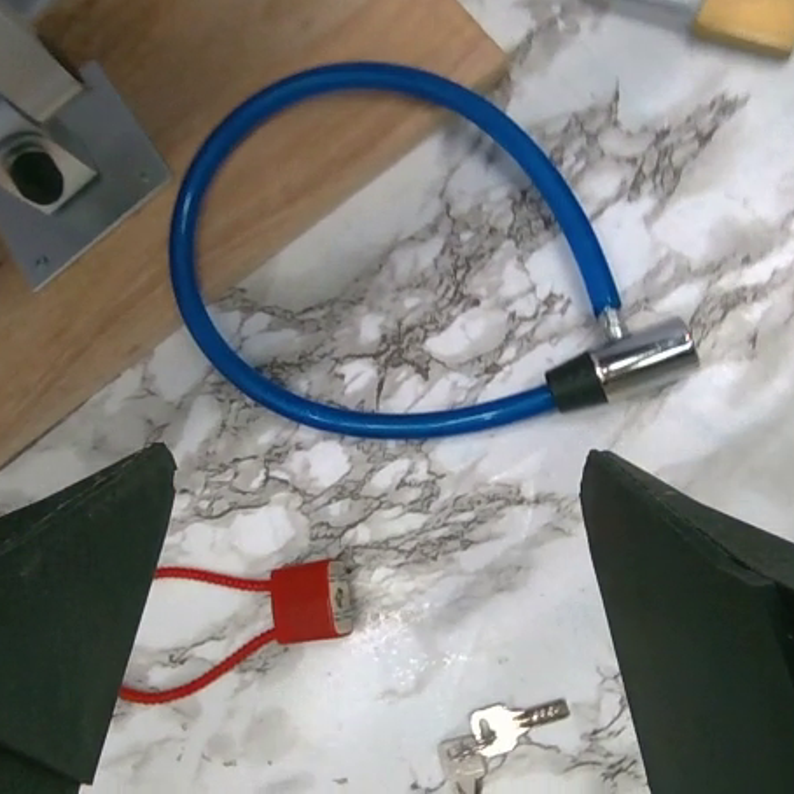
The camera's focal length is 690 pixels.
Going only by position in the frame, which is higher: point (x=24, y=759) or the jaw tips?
the jaw tips
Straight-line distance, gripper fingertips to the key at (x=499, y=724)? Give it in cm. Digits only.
19.4
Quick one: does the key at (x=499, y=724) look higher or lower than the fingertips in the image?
lower
